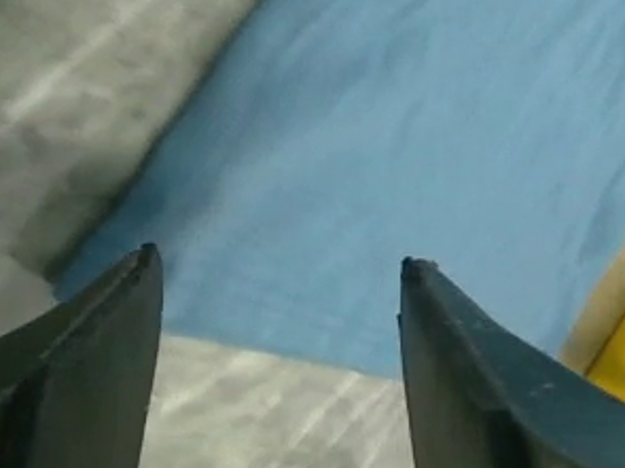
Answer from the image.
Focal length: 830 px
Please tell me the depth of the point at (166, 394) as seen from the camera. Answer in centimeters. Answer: 23.7
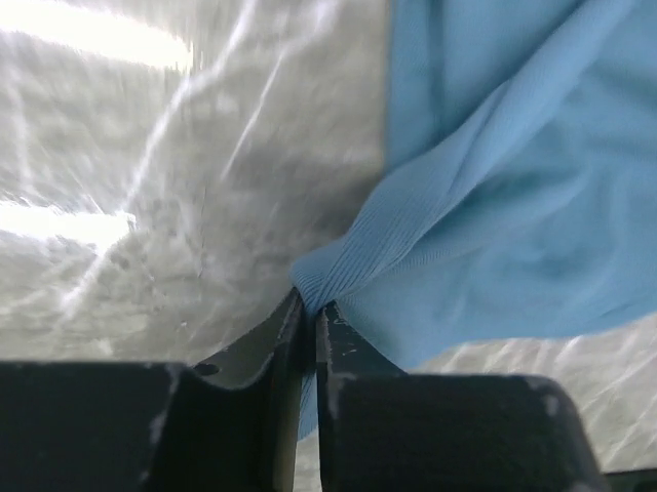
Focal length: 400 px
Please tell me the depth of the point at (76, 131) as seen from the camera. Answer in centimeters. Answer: 15.1
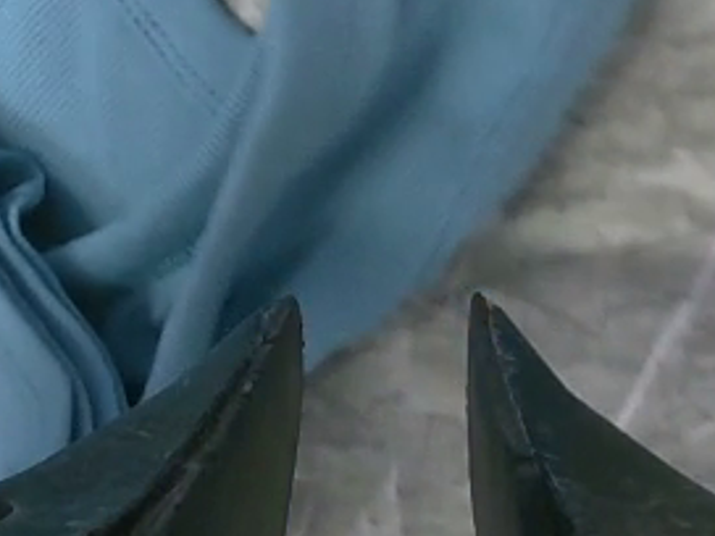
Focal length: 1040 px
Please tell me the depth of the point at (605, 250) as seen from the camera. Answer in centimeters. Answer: 19.3
